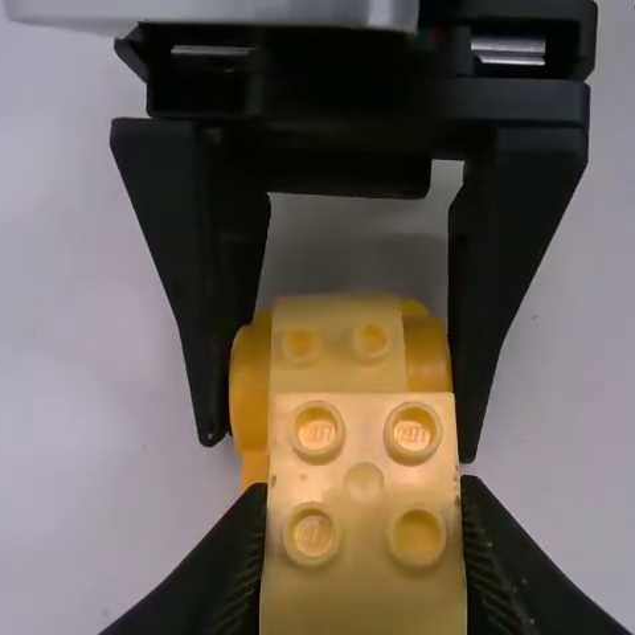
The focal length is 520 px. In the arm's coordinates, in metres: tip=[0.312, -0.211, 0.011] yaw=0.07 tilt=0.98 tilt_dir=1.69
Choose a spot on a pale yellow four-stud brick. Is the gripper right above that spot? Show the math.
Pale yellow four-stud brick: at (365, 556)
Where the gripper would land: (364, 509)
Gap right in the image: about 0.000 m
Gap up in the image: about -0.009 m
Image right, in the arm's axes = (cos(yaw), sin(yaw)) = (cos(0.07), sin(0.07)) = (0.998, 0.070)
Image up, in the arm's axes = (-sin(yaw), cos(yaw)) = (-0.070, 0.998)
Move = gap right * image right + gap up * image up = 0.000 * (0.998, 0.070) + (-0.009) * (-0.070, 0.998) = (0.001, -0.009) m
New position = tip + move = (0.312, -0.211) + (0.001, -0.009) = (0.313, -0.220) m
Distance to move = sqrt(0.001^2 + (-0.009)^2) = 0.009 m
Lined up (within 0.02 m)? 0.009 < 0.02, so yes
